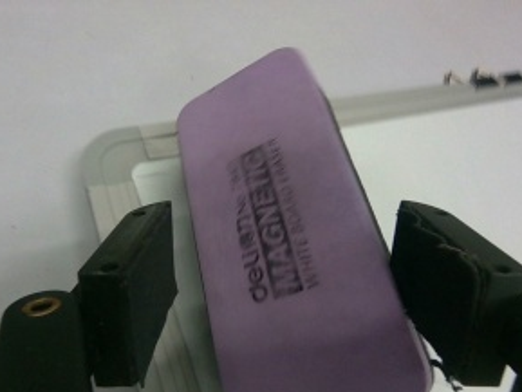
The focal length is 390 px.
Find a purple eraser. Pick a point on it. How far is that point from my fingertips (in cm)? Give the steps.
Where the fingertips would meet: at (280, 243), depth ≈ 11.4 cm
Purple eraser: at (320, 354), depth ≈ 8.5 cm
Forward = object depth - fingertip depth = 8.5 - 11.4 = -2.9 cm
Right of the fingertips ≈ 0.6 cm
Down from the fingertips ≈ 2.3 cm
Distance = √(forward² + right² + down²) = √((-2.9)² + 0.6² + 2.3²) = 3.7 cm
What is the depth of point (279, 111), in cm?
10.5
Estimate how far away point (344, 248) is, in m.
0.091
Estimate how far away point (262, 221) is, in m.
0.099
